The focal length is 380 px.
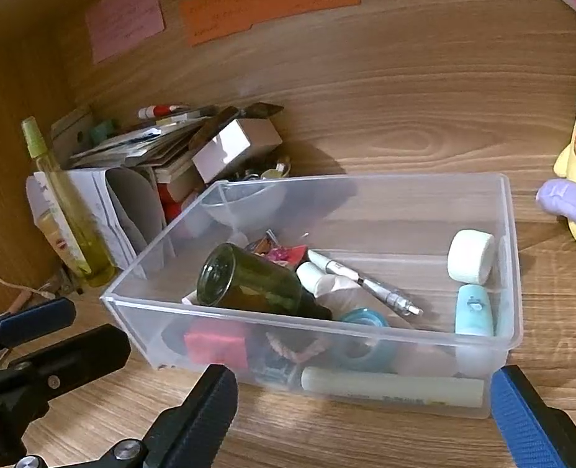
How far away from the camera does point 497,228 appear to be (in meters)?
0.262

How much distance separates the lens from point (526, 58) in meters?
0.276

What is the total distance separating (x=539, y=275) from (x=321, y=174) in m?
0.266

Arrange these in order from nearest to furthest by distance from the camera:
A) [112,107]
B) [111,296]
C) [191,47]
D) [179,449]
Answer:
1. [179,449]
2. [111,296]
3. [191,47]
4. [112,107]

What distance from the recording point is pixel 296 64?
1.253 ft

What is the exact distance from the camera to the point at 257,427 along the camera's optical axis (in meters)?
0.216

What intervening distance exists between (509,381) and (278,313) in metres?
0.151

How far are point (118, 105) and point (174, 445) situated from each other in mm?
545

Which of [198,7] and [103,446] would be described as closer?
[103,446]

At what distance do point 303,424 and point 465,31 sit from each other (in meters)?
0.348

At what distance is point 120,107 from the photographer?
1.672 ft

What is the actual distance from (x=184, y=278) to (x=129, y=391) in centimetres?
10.5

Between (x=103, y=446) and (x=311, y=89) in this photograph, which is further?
(x=311, y=89)

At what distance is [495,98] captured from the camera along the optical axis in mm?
312

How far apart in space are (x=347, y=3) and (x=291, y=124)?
0.494 ft

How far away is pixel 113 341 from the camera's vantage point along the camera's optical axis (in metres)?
0.142

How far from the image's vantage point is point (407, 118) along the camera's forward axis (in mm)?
365

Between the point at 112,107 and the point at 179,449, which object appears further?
the point at 112,107

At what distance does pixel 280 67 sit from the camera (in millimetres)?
391

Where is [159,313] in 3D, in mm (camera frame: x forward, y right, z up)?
(227, -81, -47)

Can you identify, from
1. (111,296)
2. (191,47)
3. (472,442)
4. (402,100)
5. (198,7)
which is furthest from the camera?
(191,47)

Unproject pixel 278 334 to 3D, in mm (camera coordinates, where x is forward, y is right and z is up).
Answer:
(191, -6, -50)

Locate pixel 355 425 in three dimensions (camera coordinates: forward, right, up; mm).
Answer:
(198, 36, -109)
